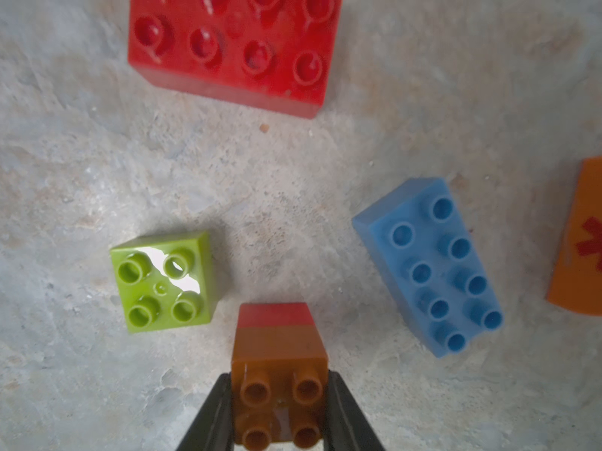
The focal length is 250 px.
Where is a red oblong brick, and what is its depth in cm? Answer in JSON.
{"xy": [236, 51], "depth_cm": 8.3}
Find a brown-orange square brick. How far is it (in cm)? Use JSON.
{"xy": [279, 390], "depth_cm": 8.2}
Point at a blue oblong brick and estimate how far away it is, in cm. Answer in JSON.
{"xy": [432, 265], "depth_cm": 9.5}
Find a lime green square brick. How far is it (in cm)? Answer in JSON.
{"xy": [163, 281], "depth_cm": 9.6}
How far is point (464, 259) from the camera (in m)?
0.095
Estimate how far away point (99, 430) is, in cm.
12.9
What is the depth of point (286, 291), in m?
0.119
